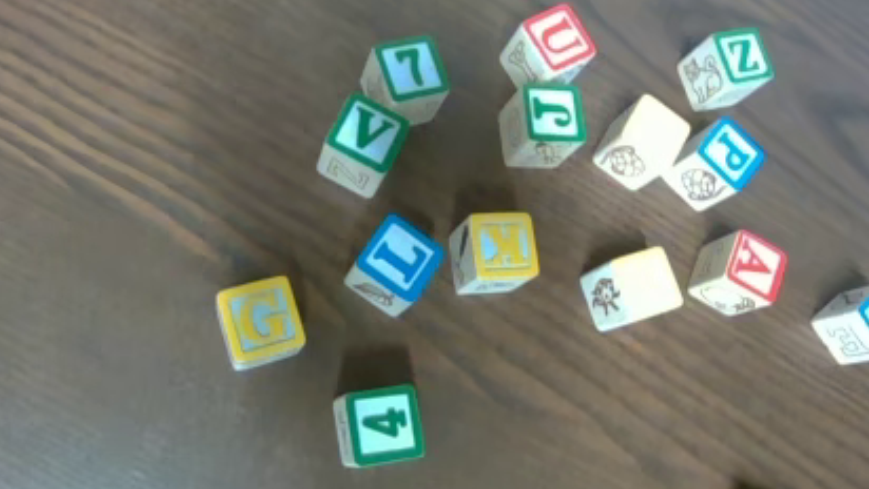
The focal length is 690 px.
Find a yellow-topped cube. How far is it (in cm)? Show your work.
Position in the image: (256, 306)
Endpoints: (250, 282), (271, 362)
Span in the image = √((271 - 250)² + (362 - 282)²) = 83 px
Actual span ≈ 3.3 cm
Depth = focal length · actual span / span in the image = 690 · 3.3 / 83 = 27.4 cm
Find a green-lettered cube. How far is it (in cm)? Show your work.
Position in the image: (378, 424)
Endpoints: (338, 433), (418, 420)
Span in the image = √((418 - 338)² + (433 - 420)²) = 81 px
Actual span ≈ 3.3 cm
Depth = focal length · actual span / span in the image = 690 · 3.3 / 81 = 28.1 cm
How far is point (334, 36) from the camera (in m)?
0.341
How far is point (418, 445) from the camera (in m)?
0.282
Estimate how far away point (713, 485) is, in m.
0.341
